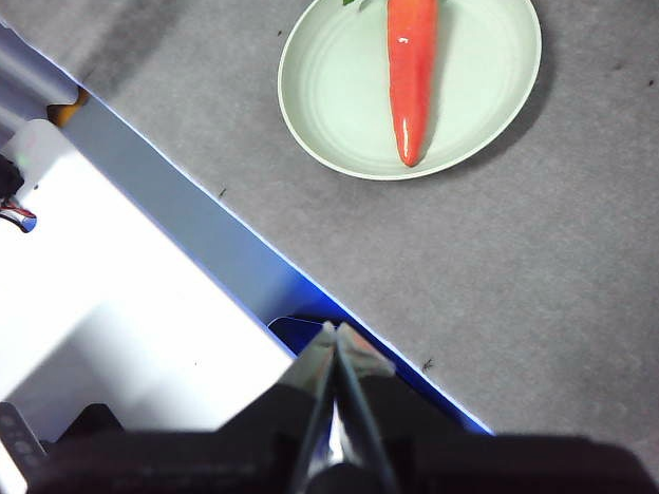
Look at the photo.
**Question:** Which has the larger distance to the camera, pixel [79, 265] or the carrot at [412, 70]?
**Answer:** Looks like pixel [79, 265].

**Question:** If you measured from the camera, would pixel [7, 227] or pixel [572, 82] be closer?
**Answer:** Pixel [572, 82] is closer to the camera.

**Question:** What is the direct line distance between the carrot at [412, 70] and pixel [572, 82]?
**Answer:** That's roughly 11.5 cm.

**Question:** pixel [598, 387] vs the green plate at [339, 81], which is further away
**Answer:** My answer is the green plate at [339, 81].

